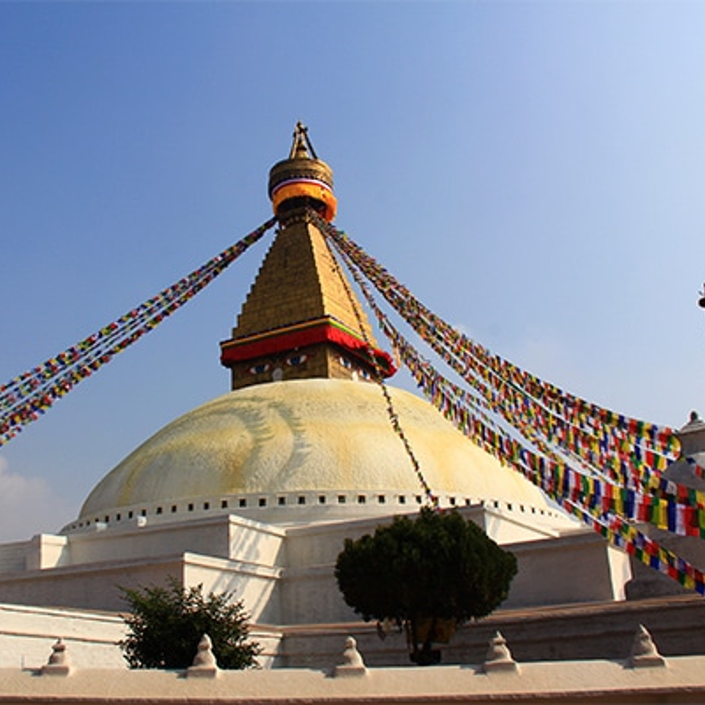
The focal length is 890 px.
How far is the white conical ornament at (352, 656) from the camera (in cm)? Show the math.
Edges: (350, 635), (350, 676)
Actual span: about 36.1 cm
Span in pixels = 676 - 635 = 41 px
Depth = focal length * actual span / span in pixels = 890 * 36.1 / 41 = 783.6 cm
